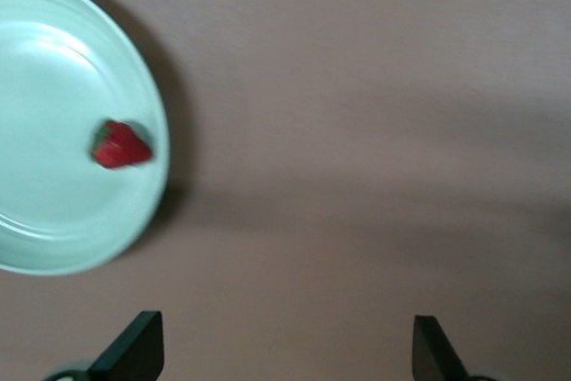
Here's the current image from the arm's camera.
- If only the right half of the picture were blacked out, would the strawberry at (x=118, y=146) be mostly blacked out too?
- no
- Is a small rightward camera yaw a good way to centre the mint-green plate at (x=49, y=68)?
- no
